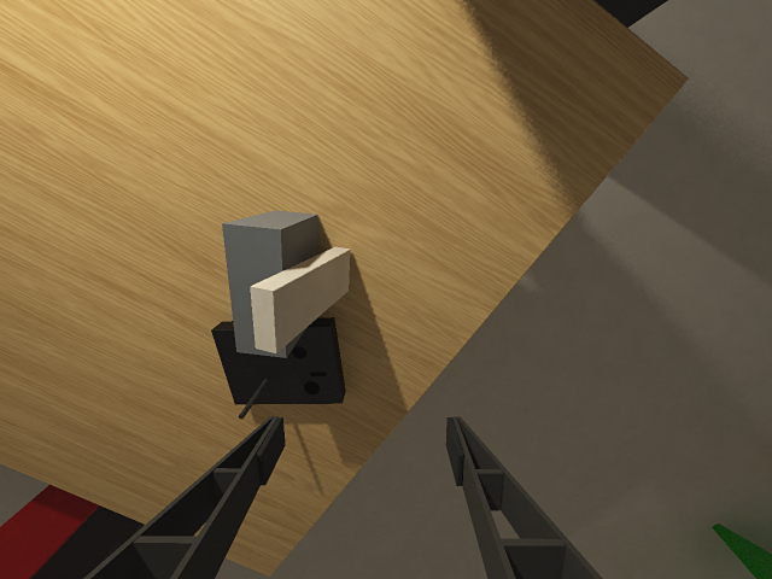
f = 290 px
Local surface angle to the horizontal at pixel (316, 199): 0°
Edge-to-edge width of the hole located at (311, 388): 2 cm
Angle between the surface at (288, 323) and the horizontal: 79°
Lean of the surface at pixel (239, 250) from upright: 90°
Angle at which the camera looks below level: 69°
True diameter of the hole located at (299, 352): 2 cm
